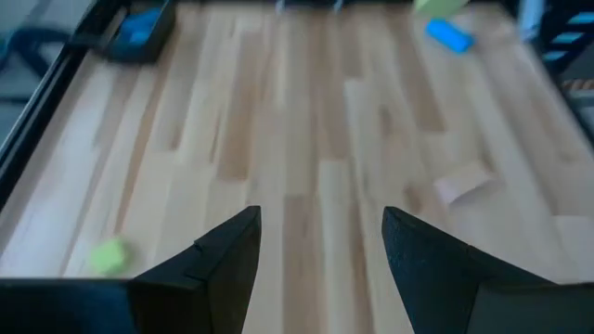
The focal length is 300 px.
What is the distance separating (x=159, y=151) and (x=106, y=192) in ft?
0.253

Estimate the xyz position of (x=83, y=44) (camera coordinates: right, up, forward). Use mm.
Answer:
(-321, 188, 444)

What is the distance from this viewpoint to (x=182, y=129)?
1.331 ft

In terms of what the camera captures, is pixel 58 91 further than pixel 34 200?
Yes

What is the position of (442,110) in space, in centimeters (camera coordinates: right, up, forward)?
(20.4, 8.4, 42.7)

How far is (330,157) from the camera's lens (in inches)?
15.14

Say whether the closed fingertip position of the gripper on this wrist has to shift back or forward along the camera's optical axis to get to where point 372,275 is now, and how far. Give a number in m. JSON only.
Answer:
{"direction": "forward", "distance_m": 0.200}

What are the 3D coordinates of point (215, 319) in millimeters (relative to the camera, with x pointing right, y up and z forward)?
(-17, -31, 62)

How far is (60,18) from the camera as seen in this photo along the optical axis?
48.6 cm

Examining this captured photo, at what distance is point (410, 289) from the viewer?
8.6cm

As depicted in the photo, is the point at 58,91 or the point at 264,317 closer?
the point at 264,317

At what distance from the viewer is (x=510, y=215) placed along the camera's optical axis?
1.127 ft

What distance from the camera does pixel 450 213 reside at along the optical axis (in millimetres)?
345

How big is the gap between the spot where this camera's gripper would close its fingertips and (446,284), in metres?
0.047

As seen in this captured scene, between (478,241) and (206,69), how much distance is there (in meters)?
0.438

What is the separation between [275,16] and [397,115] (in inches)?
11.76

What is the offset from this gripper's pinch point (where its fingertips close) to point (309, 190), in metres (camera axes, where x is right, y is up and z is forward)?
(0.002, -0.006, 0.250)

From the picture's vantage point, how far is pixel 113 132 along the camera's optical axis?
40.2 centimetres

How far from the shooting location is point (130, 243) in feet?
1.063

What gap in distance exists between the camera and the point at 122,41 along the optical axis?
1.418ft

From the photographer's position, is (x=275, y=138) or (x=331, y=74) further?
(x=331, y=74)

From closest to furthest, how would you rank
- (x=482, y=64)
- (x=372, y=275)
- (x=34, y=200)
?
(x=372, y=275) → (x=34, y=200) → (x=482, y=64)

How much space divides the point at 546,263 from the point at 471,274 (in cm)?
34.8

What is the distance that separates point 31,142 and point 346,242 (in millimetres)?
417

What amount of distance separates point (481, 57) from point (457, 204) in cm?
28.7

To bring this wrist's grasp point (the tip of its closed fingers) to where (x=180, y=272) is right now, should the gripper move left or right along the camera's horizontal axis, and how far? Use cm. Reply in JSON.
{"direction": "left", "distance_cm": 3.4}

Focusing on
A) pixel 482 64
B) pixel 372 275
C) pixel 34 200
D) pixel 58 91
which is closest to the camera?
pixel 372 275
